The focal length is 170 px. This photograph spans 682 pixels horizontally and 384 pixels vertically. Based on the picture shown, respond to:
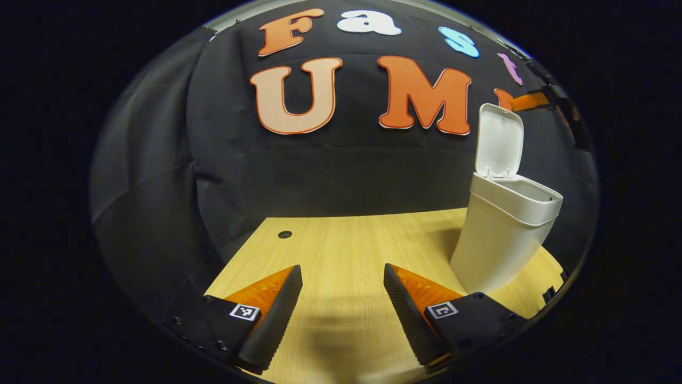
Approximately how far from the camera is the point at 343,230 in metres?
0.643

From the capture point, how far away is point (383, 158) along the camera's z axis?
1.849ft

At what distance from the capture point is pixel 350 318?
0.951 feet

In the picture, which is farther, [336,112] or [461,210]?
[461,210]

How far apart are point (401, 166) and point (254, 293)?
0.597m

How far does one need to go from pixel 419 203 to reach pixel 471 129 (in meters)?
0.420

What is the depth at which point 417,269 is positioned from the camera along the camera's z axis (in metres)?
0.422

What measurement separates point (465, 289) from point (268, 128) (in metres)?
0.814

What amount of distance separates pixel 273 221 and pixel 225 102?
600mm

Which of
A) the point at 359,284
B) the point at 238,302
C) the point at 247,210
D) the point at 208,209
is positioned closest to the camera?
the point at 238,302

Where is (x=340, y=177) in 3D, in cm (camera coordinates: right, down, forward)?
(0.0, -7.5, 61.0)

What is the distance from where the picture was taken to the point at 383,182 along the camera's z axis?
0.615m

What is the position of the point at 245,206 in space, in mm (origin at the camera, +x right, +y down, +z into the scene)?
(-396, 49, 633)

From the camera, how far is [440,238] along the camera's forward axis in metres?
0.540

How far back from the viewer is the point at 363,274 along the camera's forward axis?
0.427 meters

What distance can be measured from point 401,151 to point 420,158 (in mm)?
82

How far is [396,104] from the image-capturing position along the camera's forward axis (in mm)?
455

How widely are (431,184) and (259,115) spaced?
71.0 centimetres

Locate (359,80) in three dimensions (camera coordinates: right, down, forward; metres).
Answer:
(0.061, -0.413, 0.420)

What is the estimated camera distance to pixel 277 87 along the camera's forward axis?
430 mm

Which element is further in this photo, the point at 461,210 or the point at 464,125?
the point at 461,210

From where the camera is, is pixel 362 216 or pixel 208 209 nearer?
pixel 208 209

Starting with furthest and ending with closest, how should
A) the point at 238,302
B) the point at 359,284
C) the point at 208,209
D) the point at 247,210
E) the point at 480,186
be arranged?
the point at 247,210 → the point at 208,209 → the point at 359,284 → the point at 480,186 → the point at 238,302
